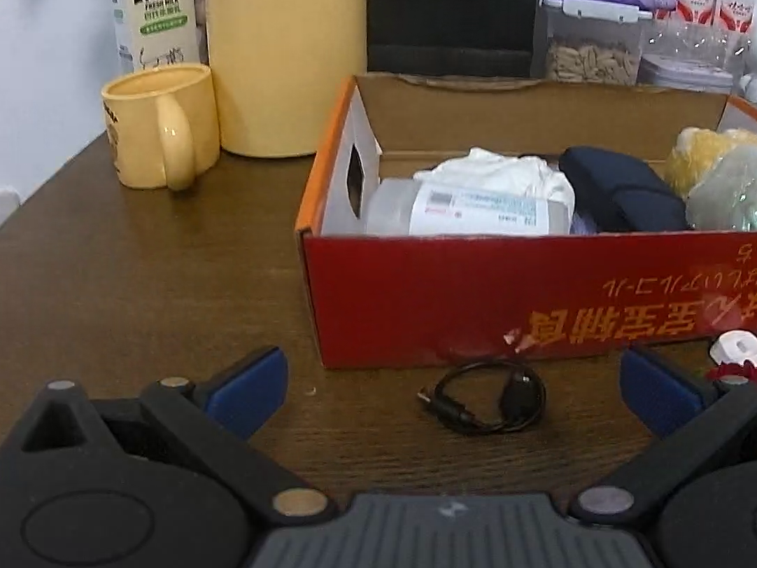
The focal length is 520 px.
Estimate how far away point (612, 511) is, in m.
0.057
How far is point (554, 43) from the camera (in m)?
0.517
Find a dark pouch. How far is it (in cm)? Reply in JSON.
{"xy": [619, 190], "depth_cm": 28.3}
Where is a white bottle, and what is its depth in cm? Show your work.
Pixel: (401, 206)
Opposite edges: (366, 207), (566, 207)
Size in the image = 566 - 366 = 200 px
Actual size ≈ 8.6 cm
Distance from the camera = focal length · actual size / size in the image = 520 · 8.6 / 200 = 22.4 cm
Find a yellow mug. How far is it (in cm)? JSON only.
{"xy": [161, 114], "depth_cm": 31.6}
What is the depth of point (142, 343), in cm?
22.2
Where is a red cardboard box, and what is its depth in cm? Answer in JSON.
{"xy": [401, 301], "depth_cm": 19.9}
